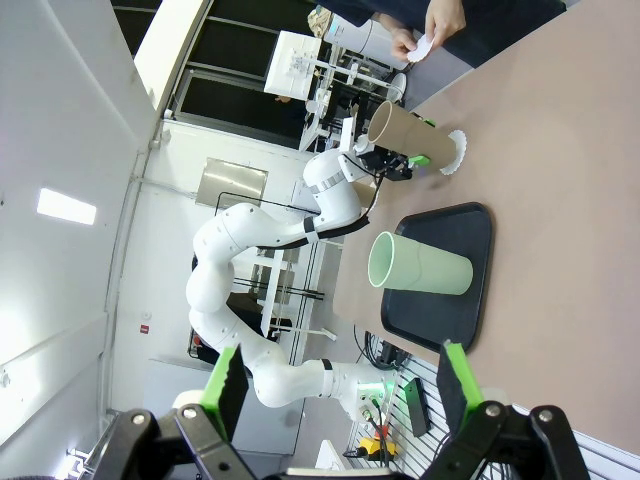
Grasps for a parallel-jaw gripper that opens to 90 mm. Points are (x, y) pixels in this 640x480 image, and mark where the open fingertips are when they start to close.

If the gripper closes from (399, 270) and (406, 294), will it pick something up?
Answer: Yes

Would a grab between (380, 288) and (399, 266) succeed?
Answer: Yes

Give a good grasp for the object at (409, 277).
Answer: [[395, 292], [408, 234]]

